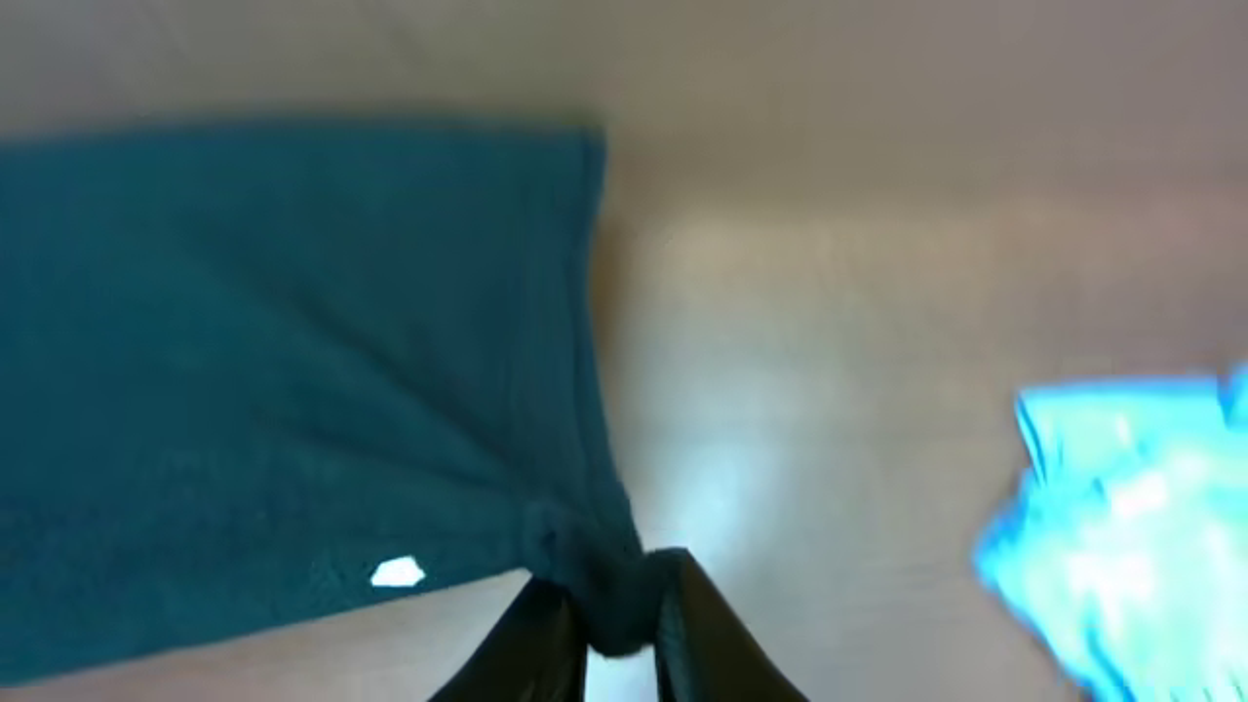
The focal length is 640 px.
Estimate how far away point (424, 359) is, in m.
0.409
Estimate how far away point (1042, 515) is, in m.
0.374
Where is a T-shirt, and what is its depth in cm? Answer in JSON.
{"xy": [273, 351], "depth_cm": 40.4}
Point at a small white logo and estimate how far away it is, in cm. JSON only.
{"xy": [396, 572], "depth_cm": 40.4}
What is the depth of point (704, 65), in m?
0.339
